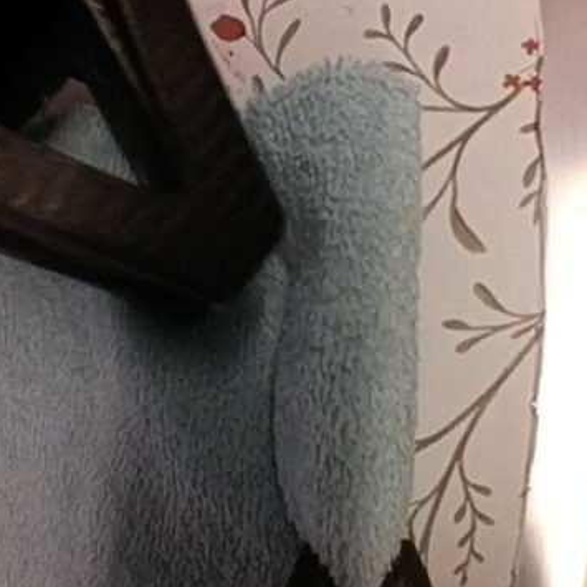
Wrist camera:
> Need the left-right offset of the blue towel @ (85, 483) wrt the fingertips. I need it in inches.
Left: 2.5 in
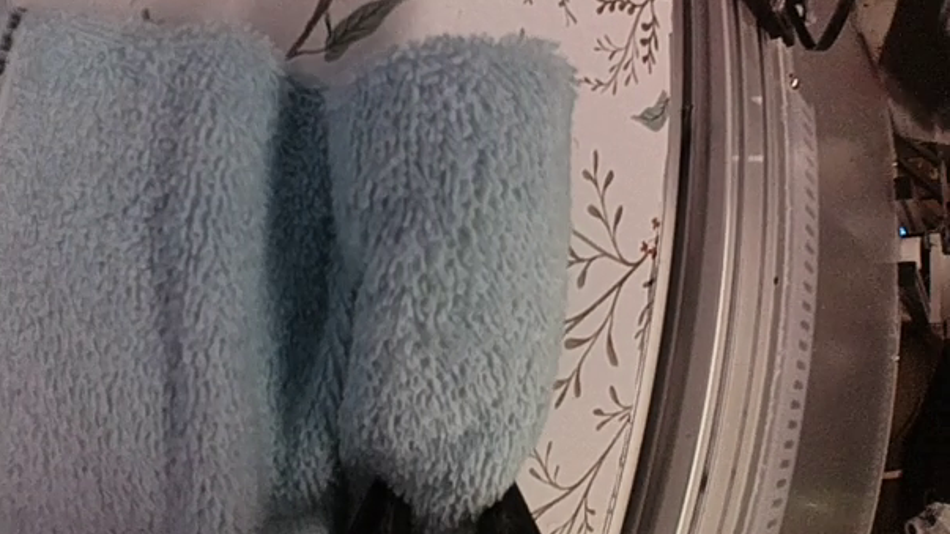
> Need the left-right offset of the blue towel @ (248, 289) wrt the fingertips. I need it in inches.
Left: 1.2 in
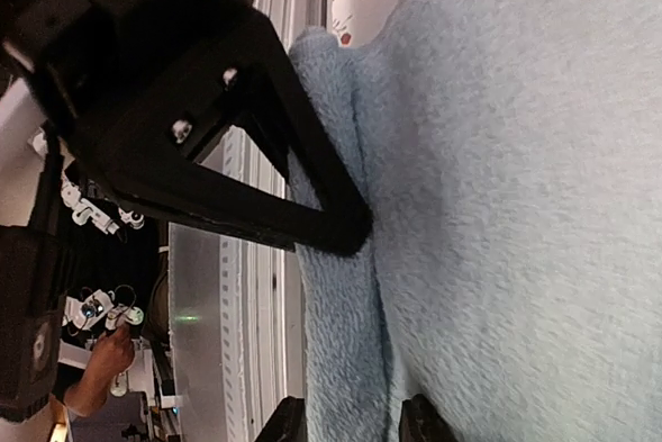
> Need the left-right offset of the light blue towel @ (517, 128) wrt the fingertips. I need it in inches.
Right: 1.5 in
